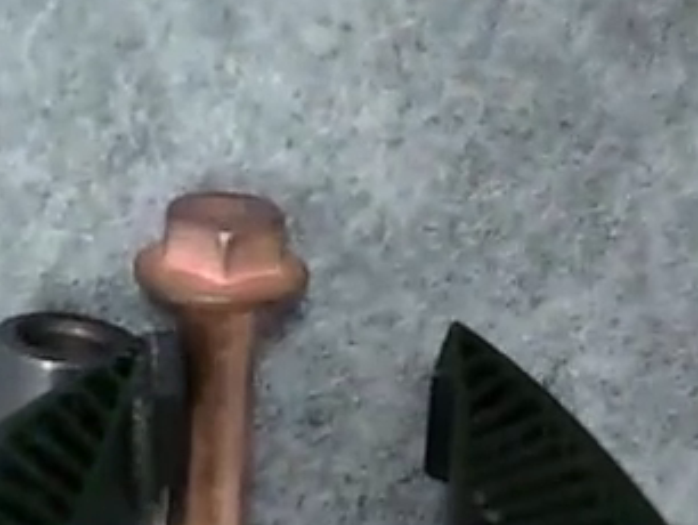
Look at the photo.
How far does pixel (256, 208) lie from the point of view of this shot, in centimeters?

Estimated at 12.3 cm.

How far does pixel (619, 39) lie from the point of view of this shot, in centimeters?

Estimated at 13.6 cm.

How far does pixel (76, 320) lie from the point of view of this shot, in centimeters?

Estimated at 12.0 cm.

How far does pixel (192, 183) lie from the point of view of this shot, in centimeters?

Estimated at 12.3 cm.

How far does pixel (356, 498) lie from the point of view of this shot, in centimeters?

Estimated at 14.2 cm.

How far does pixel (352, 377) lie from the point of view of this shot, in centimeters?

Estimated at 13.7 cm.

